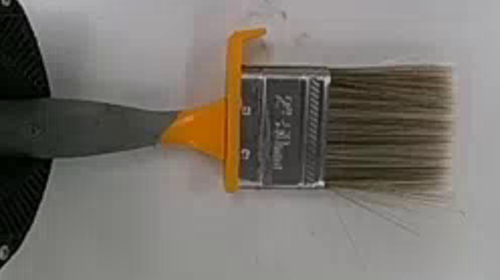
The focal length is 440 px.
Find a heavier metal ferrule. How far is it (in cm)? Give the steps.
Position in the image: (285, 127)
Endpoints: (283, 189), (286, 68)
Apparent size = √((286 - 283)² + (189 - 68)²) = 121 px
Real size ≈ 4.7 cm
Depth = focal length × real size / apparent size = 440 × 4.7 / 121 = 17.1 cm
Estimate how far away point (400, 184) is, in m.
0.179
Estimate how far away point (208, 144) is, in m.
0.171
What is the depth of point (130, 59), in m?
0.183
